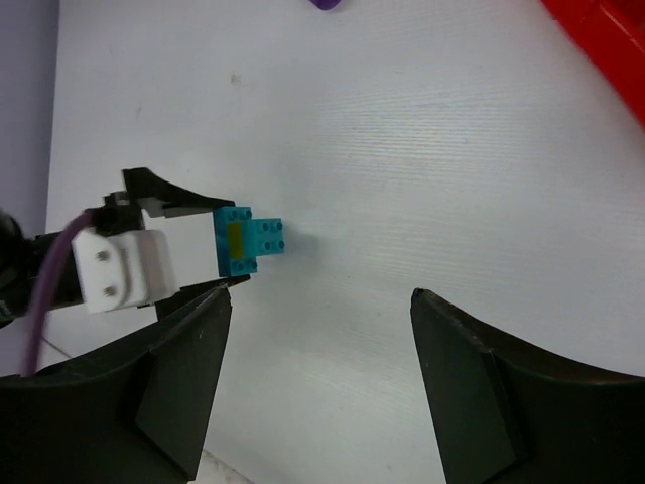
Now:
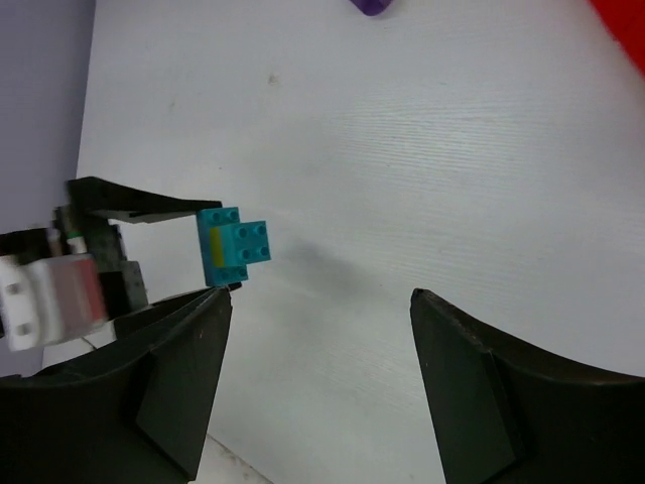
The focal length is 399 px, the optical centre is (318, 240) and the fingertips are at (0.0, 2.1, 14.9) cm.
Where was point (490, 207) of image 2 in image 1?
[449, 191]
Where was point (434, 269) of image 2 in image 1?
[400, 257]
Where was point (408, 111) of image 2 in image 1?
[366, 102]
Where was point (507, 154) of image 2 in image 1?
[462, 138]
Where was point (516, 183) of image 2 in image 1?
[472, 165]
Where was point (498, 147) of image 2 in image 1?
[453, 132]
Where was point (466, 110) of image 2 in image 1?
[421, 97]
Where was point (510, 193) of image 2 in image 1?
[467, 176]
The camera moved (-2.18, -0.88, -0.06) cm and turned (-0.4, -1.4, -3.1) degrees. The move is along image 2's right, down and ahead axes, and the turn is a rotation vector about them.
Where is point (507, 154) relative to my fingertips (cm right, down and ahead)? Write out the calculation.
In image 1: (462, 138)
Lens distortion: small
Without the rotation = (462, 138) rotated by (0.4, 1.4, 3.1) degrees = (479, 142)
Shift in x = 479 - 507 = -28 px
Pixels from centre = 479 - 318 = 161 px
Depth = (focal length · move right - pixels from centre · move ahead) / shift = (399 · (-2.18) - 161 · (-0.06)) / (-28) = (-869.82 - (-9.66)) / (-28) = -860.16 / (-28) = 30.7 cm
Right of the camera ≈ 14.7 cm
Down from the camera ≈ -6.7 cm
From the fingertips = (right, down, depth) - fingertips = (14.7, -6.7, 30.7) - (0.0, 2.1, 14.9) = (14.7, -8.8, 15.8) cm
Is that point where the fingertips would close? no
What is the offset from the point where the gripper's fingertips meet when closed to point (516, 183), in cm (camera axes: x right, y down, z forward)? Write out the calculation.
In image 1: (472, 165)
Lens distortion: small
Without the rotation = (472, 165) rotated by (0.4, 1.4, 3.1) degrees = (487, 170)
Shift in x = 487 - 516 = -29 px
Pixels from centre = 487 - 318 = 169 px
Depth = (focal length · move right - pixels from centre · move ahead) / shift = (399 · (-2.18) - 169 · (-0.06)) / (-29) = (-869.82 - (-10.14)) / (-29) = -859.68 / (-29) = 29.6 cm
Right of the camera ≈ 14.8 cm
Down from the camera ≈ -4.3 cm
From the fingertips = (right, down, depth) - fingertips = (14.8, -4.3, 29.6) - (0.0, 2.1, 14.9) = (14.8, -6.4, 14.7) cm
Is that point where the fingertips would close? no
